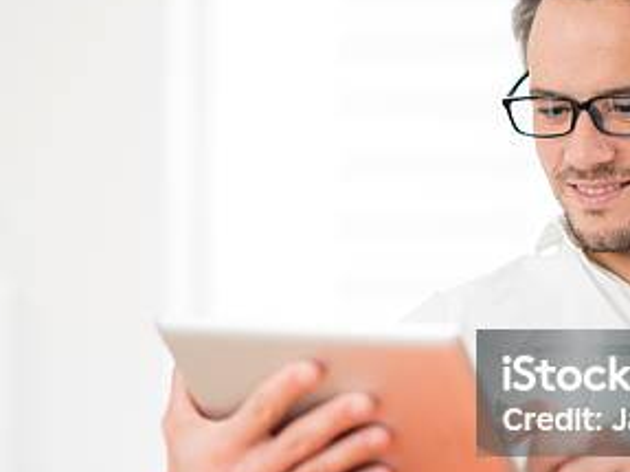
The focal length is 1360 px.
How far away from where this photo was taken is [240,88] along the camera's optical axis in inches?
99.2

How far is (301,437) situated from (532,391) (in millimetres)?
619

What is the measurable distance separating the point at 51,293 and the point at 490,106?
36.2 inches

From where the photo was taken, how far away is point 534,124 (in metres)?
1.60

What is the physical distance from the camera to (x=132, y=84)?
262 cm

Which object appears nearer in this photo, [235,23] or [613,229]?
[613,229]

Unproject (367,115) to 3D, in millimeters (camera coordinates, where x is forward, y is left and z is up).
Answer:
(2494, -97, 222)

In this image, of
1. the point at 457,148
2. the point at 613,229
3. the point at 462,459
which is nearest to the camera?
the point at 462,459

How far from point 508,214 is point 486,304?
2.77 feet

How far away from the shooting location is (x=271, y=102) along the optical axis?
2.51 m

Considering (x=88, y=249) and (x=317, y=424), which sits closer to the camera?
(x=317, y=424)

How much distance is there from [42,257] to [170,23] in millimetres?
523

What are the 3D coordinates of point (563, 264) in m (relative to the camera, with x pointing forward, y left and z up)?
(1.56, -0.29, -0.03)

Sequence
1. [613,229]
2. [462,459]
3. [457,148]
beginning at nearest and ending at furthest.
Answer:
[462,459] → [613,229] → [457,148]

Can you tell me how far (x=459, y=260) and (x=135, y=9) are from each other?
796 millimetres

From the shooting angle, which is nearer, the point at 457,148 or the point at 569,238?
the point at 569,238

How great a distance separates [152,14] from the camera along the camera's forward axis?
262 cm

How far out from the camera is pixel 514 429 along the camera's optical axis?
3.48ft

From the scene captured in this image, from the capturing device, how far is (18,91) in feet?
8.73

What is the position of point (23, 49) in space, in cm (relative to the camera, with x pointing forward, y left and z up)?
(266, 57, 36)

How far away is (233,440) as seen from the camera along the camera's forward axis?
1041 millimetres

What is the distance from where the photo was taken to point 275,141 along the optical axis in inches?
98.8

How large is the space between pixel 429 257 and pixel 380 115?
278 millimetres
